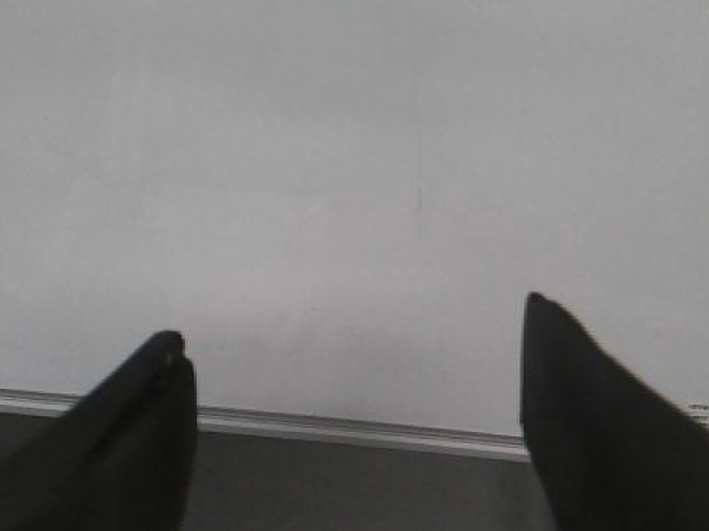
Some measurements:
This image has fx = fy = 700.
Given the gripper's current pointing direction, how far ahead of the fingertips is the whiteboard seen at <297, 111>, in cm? 20.6 cm
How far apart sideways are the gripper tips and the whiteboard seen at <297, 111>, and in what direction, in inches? 1.1 in to the left
